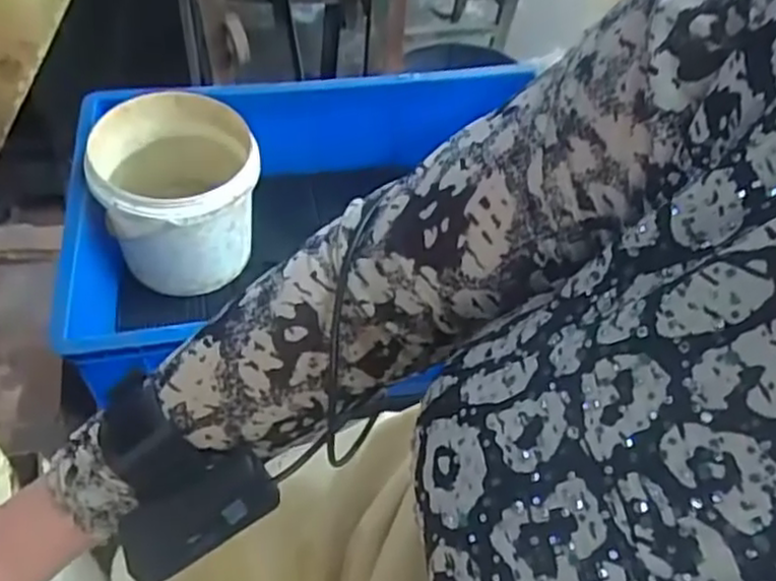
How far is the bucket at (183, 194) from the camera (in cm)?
76.8
